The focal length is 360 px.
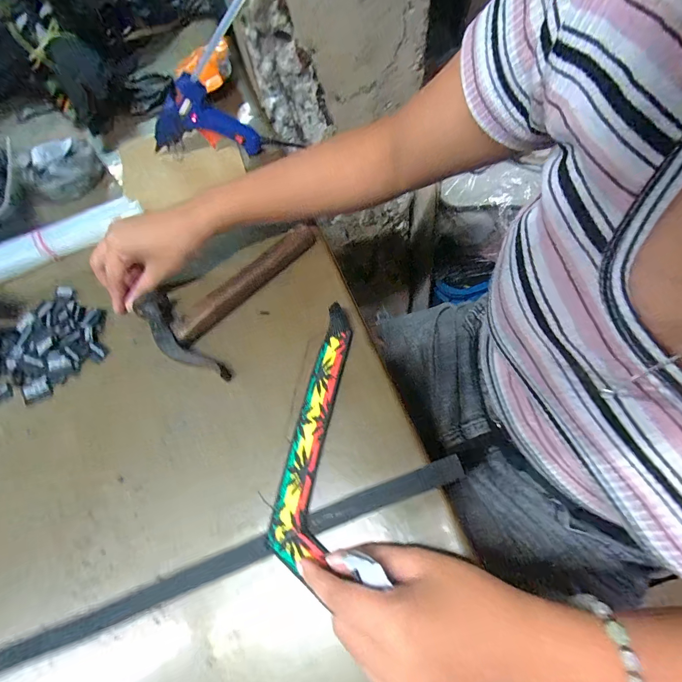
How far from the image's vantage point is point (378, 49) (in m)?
0.417

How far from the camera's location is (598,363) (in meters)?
0.183

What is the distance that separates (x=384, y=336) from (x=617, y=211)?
336 millimetres

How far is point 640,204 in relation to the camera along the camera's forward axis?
154mm

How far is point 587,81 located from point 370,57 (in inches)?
13.33

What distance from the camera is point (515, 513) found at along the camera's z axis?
35.8cm

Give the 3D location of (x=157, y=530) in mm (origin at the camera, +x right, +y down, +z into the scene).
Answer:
(-143, 147, 279)

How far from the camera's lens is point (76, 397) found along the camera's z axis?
1.129ft

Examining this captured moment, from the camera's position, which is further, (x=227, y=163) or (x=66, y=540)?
(x=227, y=163)

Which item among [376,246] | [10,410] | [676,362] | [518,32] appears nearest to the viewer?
[676,362]

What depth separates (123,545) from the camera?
277mm

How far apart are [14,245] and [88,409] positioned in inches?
9.11

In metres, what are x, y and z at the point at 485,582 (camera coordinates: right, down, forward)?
(0.084, 0.141, 0.207)

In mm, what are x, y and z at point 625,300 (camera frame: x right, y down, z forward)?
(134, -19, 167)

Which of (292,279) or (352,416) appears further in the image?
(292,279)

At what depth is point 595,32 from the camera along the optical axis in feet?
0.536

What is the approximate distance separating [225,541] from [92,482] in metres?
0.134

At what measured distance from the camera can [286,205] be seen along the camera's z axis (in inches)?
13.80

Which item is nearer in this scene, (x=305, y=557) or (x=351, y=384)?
(x=305, y=557)

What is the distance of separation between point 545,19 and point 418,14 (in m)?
0.302

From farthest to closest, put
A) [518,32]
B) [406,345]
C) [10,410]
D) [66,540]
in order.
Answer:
[406,345] → [10,410] → [66,540] → [518,32]

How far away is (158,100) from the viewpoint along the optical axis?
55.9 centimetres

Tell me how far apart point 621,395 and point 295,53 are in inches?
17.93
